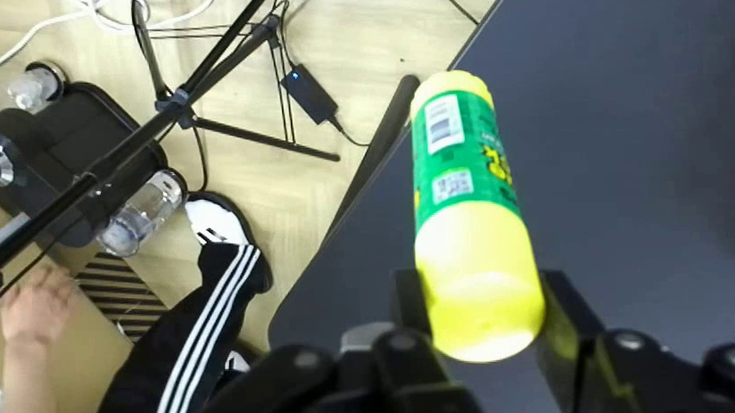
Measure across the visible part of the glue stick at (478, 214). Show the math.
Actual size ≈ 2.7 cm
Edges: (415, 229), (517, 206)
Apparent size = sqrt((517 - 415)^2 + (229 - 206)^2) = 105 px
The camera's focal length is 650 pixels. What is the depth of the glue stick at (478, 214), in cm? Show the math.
Distance = focal length * actual size / apparent size = 650 * 2.7 / 105 = 16.7 cm
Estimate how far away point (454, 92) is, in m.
0.216
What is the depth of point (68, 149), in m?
1.291
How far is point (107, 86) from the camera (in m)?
1.418
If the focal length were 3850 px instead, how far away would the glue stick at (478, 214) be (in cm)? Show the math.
Distance = focal length * actual size / apparent size = 3850 * 2.7 / 105 = 99.0 cm
